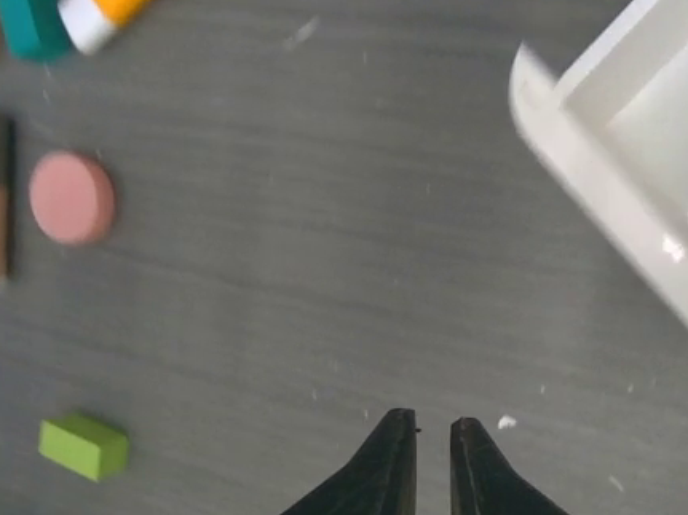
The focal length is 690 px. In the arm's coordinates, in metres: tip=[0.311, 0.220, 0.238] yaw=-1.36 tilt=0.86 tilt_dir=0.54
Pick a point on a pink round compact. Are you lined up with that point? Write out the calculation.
Pink round compact: at (69, 184)
Spot straight below the gripper: (585, 352)
Offset right in the picture ≈ -0.313 m
Offset up in the picture ≈ 0.099 m
Picture right, in the arm's axes = (cos(yaw), sin(yaw)) = (cos(-1.36), sin(-1.36)) = (0.209, -0.978)
Picture up, in the arm's axes = (-sin(yaw), cos(yaw)) = (0.978, 0.209)
Move = offset right * picture right + offset up * picture up = -0.313 * (0.209, -0.978) + 0.099 * (0.978, 0.209) = (0.031, 0.327) m
Goal = tip + move = (0.311, 0.220) + (0.031, 0.327) = (0.342, 0.547) m
Distance to move = sqrt(0.031^2 + 0.327^2) = 0.328 m
Lined up (within 0.02 m)? 0.328 >= 0.02, so no
